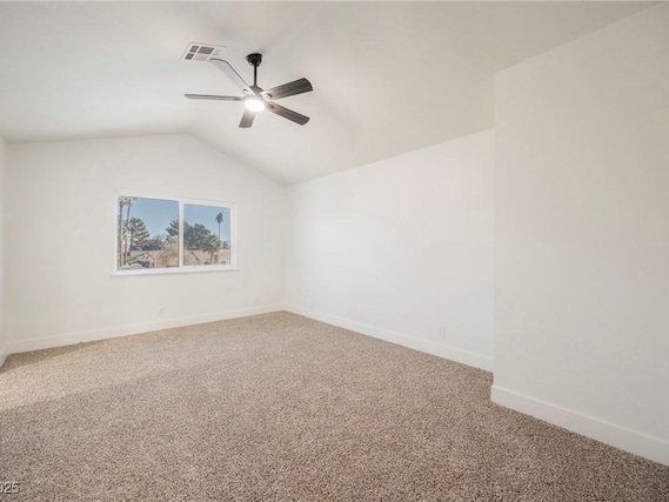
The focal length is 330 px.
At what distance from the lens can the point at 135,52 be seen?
7.98ft

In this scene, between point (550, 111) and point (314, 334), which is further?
point (314, 334)

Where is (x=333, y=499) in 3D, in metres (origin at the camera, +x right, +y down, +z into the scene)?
(-0.01, 1.16, 1.54)

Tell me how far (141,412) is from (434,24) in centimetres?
339

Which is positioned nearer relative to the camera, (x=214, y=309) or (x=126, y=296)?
(x=126, y=296)

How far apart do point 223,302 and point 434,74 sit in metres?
4.39

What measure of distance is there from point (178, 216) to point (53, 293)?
70.7 inches

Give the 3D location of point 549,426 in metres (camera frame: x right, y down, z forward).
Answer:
(1.42, 1.16, 2.20)

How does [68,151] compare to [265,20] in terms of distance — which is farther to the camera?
[68,151]

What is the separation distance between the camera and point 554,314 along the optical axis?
2.25 meters

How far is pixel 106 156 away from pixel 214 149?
4.89 ft

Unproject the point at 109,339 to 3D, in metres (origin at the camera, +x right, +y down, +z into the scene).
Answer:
(-2.92, 1.15, 4.23)

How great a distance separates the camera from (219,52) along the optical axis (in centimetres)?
262

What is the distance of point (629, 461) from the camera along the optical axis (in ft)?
6.07

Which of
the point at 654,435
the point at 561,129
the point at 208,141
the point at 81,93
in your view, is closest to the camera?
the point at 654,435

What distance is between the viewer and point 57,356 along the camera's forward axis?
11.6 ft

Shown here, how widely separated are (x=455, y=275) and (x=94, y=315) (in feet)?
14.7

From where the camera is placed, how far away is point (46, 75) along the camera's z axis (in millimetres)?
2453

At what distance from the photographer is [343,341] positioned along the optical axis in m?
4.13

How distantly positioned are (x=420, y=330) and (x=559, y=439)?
6.00ft

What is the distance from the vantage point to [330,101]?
3.37m

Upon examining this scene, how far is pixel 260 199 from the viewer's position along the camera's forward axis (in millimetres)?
5792

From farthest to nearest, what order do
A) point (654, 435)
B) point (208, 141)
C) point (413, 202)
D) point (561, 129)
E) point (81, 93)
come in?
point (208, 141) > point (413, 202) > point (81, 93) > point (561, 129) > point (654, 435)
